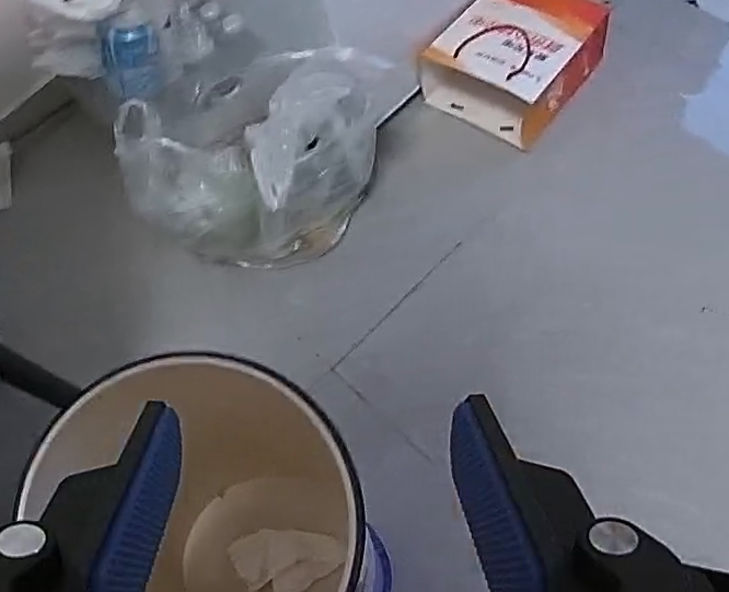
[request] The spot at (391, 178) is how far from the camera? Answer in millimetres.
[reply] approximately 1021 mm
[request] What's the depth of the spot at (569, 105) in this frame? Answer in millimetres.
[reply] approximately 1037 mm
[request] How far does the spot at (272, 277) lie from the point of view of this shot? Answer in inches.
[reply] approximately 38.0 in
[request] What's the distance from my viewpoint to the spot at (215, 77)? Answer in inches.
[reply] approximately 37.1 in
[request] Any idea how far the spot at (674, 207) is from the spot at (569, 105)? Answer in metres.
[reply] approximately 0.249 m
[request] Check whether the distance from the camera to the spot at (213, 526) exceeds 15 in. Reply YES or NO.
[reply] YES
